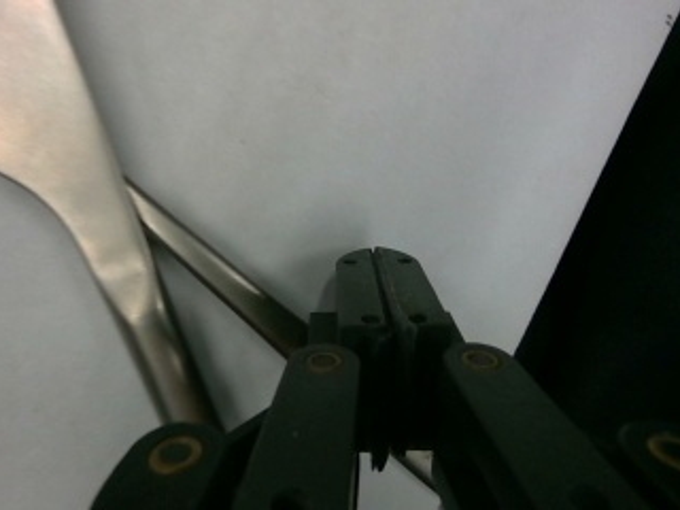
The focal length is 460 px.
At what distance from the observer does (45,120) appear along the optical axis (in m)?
0.08

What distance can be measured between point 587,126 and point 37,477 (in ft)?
0.51

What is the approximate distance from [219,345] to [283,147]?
0.150 feet

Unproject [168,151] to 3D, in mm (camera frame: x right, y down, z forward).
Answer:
(-35, -21, 93)

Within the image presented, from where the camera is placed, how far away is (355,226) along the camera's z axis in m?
0.11

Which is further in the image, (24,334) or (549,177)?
(549,177)

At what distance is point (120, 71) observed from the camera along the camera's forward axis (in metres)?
0.09

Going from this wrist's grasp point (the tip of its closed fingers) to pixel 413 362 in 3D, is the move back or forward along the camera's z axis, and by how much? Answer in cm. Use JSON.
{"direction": "back", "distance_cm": 4.8}

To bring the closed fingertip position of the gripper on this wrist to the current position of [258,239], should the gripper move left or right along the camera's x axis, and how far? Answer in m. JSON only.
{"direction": "left", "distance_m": 0.027}

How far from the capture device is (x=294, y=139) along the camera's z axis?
0.329ft

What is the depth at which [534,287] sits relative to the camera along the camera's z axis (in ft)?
0.41

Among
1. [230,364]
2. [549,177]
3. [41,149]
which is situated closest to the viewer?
[41,149]

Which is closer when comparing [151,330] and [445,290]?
[151,330]

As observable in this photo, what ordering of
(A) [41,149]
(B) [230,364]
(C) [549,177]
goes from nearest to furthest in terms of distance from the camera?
1. (A) [41,149]
2. (B) [230,364]
3. (C) [549,177]

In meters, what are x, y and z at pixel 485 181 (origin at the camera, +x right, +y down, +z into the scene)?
(0.037, -0.019, 0.117)

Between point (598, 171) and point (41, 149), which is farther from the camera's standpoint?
point (598, 171)

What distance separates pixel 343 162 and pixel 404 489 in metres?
0.08

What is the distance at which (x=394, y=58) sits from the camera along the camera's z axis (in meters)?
0.10

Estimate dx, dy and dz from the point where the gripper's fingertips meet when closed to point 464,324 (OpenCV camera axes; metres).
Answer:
(0.023, 0.012, 0.008)

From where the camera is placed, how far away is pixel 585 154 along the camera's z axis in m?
0.13

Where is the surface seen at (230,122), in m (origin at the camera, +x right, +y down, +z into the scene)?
(-0.023, -0.028, 0.096)

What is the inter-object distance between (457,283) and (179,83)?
0.08m

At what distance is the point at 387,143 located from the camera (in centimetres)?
10.7

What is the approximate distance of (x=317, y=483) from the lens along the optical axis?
0.04 metres

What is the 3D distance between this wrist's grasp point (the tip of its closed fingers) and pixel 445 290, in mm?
18

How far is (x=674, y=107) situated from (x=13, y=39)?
20.3cm

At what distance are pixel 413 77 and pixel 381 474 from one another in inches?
3.72
